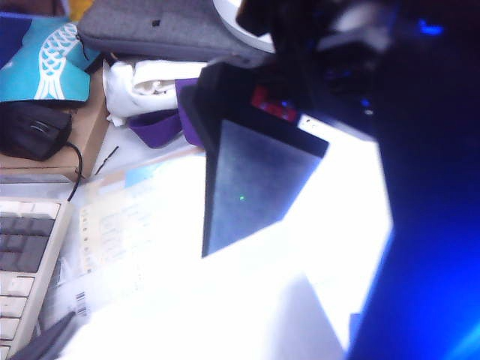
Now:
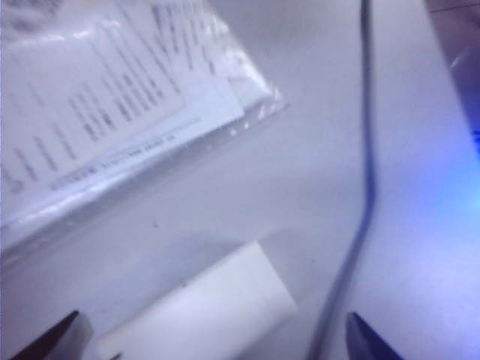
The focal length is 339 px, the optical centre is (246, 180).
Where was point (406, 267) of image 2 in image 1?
out of view
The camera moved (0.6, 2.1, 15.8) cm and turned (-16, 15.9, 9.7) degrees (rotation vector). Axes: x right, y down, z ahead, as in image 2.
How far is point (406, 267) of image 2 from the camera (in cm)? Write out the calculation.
Match in image 1: out of view, so can't triangulate
Estimated depth ≈ 16.7 cm
